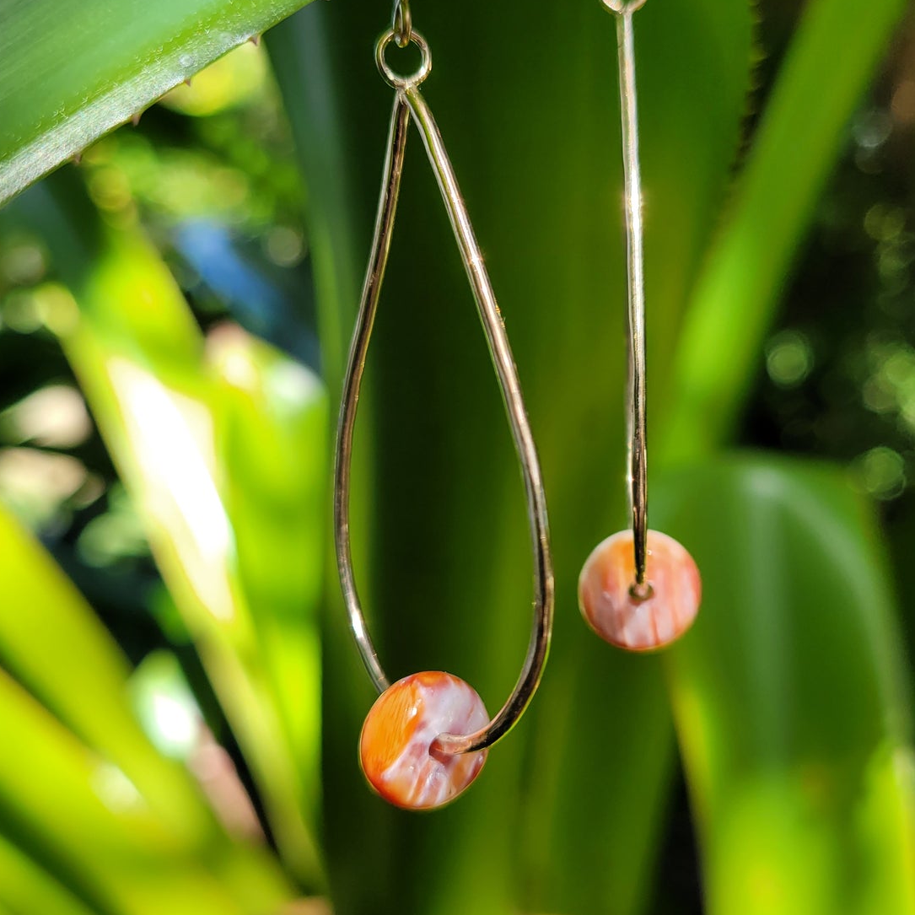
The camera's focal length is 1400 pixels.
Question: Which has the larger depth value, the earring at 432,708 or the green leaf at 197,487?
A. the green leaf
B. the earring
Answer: A. the green leaf

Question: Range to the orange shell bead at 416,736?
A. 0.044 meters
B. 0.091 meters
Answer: B. 0.091 meters

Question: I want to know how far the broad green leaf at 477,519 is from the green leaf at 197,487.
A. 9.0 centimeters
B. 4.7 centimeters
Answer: A. 9.0 centimeters

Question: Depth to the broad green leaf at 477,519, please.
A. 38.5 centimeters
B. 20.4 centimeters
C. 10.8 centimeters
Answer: C. 10.8 centimeters

